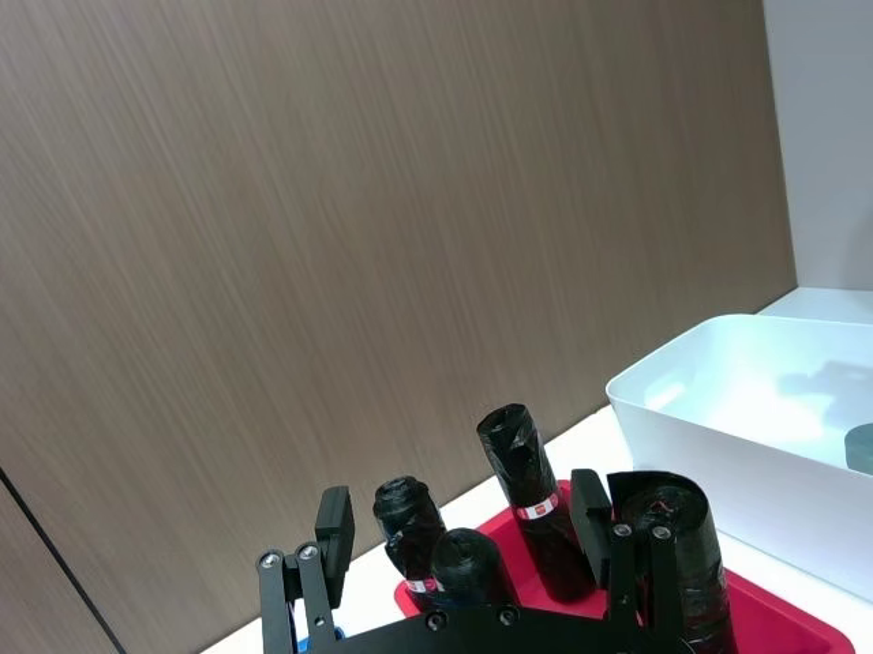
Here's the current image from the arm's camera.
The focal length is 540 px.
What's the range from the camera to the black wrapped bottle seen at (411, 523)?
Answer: 36.2 centimeters
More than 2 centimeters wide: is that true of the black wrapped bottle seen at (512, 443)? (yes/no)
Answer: yes
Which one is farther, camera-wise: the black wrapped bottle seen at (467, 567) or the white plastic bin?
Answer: the white plastic bin
